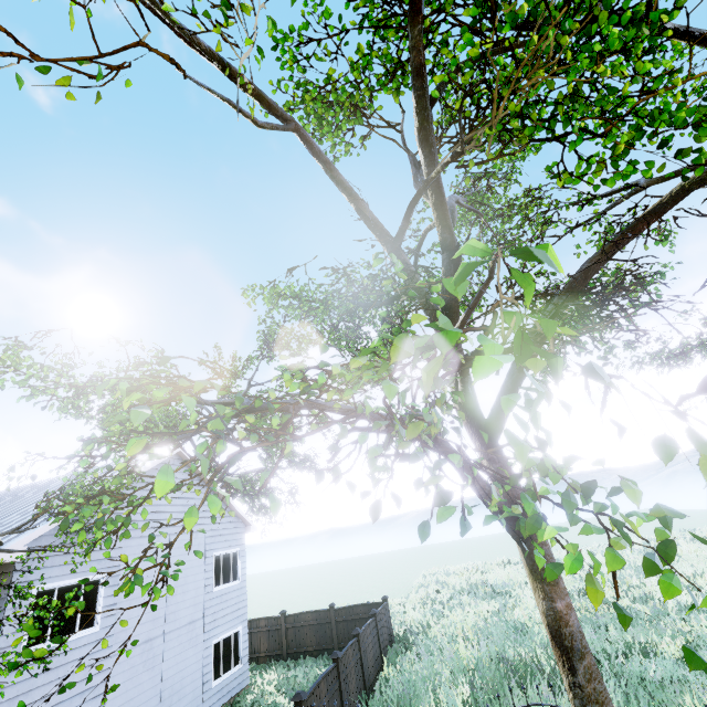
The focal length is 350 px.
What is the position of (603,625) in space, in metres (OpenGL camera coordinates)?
(10.22, -11.12, -14.44)

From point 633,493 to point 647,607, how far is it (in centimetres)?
2143

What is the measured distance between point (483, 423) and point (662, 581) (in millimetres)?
4559

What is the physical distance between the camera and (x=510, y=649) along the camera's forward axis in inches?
512

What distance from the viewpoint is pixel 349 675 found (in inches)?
434

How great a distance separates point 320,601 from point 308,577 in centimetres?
2325

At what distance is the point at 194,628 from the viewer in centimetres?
1302

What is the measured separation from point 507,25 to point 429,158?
2444 mm

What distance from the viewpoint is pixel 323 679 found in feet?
31.0

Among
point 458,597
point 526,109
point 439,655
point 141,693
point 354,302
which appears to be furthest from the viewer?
point 458,597

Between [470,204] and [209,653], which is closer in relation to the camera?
[470,204]

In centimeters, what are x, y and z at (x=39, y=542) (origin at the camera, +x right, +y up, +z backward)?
(-809, -488, -910)

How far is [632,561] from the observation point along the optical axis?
23.6 metres

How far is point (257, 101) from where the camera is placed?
18.8ft

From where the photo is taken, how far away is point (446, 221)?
6.73m

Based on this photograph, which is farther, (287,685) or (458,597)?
(458,597)

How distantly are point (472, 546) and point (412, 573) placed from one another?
20198 millimetres

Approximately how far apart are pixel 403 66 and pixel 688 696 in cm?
1556

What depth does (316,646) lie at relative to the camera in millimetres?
17203

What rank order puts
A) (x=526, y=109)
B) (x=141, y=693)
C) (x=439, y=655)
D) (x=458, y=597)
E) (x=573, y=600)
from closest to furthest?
(x=526, y=109), (x=141, y=693), (x=439, y=655), (x=573, y=600), (x=458, y=597)

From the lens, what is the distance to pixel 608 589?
61.1 ft

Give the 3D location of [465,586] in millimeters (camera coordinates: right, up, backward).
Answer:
(8004, -16599, -25234)

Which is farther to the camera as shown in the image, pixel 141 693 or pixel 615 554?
pixel 141 693
